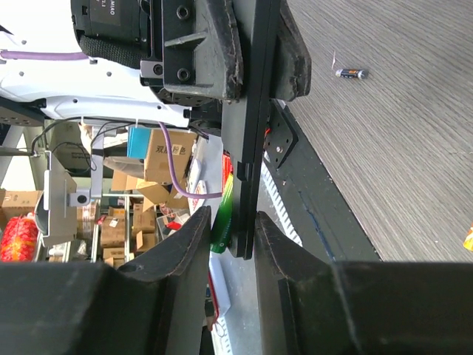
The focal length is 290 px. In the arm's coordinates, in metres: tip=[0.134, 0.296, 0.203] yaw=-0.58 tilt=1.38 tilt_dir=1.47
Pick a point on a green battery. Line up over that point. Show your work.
Green battery: at (220, 229)
Going straight down, the gripper lands at: (458, 220)
Gap right in the picture ≈ 0.009 m (as if seen from straight overhead; perspective puts the point's pixel left of the landing spot)
Gap up in the picture ≈ -0.010 m
Picture right, in the arm's axes = (cos(yaw), sin(yaw)) = (cos(-0.58), sin(-0.58)) = (0.836, -0.548)
Picture up, in the arm's axes = (-sin(yaw), cos(yaw)) = (0.548, 0.836)
Move = gap right × picture right + gap up × picture up = 0.009 × (0.836, -0.548) + (-0.010) × (0.548, 0.836) = (0.002, -0.013) m
Goal = tip + move = (0.134, 0.296) + (0.002, -0.013) = (0.136, 0.283) m
Length of the move = √(0.002² + (-0.013)²) = 0.013 m
Lined up before moving (within 0.02 m)? 0.013 < 0.02, so yes
